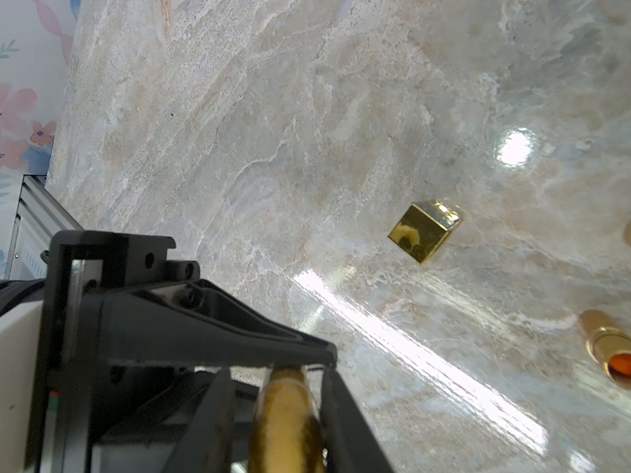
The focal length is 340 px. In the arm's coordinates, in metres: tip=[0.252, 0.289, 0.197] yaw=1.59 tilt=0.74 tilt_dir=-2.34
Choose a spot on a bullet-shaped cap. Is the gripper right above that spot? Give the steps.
Bullet-shaped cap: at (285, 431)
Where the gripper would land: (419, 274)
Offset right in the image: about 0.013 m (as if seen from straight overhead; perspective puts the point's pixel left of the landing spot)
Offset up in the image: about 0.003 m
Image right, in the arm's axes = (cos(yaw), sin(yaw)) = (cos(1.59), sin(1.59)) = (-0.019, 1.000)
Image up, in the arm's axes = (-sin(yaw), cos(yaw)) = (-1.000, -0.019)
Move = offset right * image right + offset up * image up = 0.013 * (-0.019, 1.000) + 0.003 * (-1.000, -0.019) = (-0.003, 0.013) m
New position = tip + move = (0.252, 0.289) + (-0.003, 0.013) = (0.249, 0.302) m
Length of the move = sqrt((-0.003)^2 + 0.013^2) = 0.013 m
Lined up (within 0.02 m)? 0.013 < 0.02, so yes
